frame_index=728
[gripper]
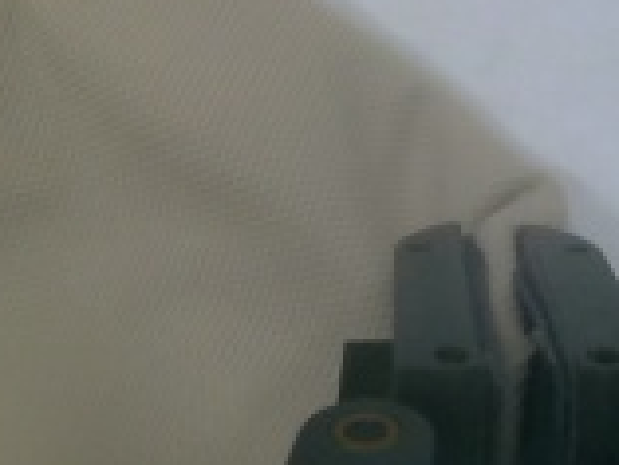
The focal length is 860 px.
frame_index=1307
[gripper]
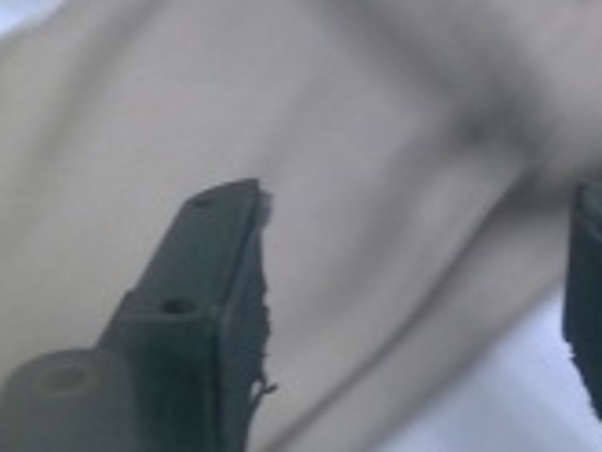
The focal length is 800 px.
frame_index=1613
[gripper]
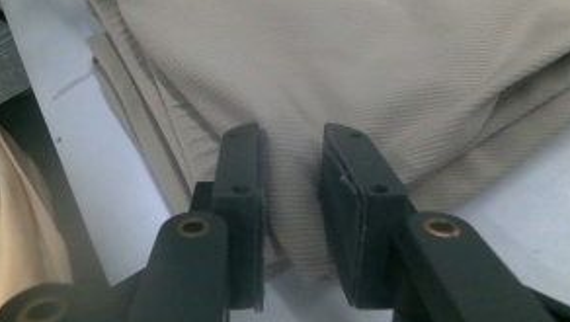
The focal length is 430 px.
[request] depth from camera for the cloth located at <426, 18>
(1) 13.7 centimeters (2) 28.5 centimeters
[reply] 1
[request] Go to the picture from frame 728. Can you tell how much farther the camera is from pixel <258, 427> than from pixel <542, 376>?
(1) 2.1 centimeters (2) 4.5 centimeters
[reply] 1
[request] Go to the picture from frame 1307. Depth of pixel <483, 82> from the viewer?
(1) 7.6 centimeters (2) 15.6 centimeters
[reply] 2
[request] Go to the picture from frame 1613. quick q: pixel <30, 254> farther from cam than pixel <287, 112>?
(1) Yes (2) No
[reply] 1
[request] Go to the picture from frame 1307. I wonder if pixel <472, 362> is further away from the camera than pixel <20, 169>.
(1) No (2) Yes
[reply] 1
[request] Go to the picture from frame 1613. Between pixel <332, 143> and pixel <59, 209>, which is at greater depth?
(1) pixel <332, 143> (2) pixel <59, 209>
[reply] 2
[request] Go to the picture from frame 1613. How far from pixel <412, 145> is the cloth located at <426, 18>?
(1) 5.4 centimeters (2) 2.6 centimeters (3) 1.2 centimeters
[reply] 1
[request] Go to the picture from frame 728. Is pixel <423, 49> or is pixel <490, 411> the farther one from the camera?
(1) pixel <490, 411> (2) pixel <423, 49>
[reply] 2
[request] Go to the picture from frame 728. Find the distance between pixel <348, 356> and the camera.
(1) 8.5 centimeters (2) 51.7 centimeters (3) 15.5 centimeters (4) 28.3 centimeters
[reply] 1
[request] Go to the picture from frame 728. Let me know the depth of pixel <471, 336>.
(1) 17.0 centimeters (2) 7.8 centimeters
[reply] 2
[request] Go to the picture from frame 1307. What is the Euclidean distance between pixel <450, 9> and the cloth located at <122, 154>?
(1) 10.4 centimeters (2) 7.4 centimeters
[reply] 2
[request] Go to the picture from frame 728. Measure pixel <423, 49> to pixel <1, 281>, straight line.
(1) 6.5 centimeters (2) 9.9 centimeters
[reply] 1
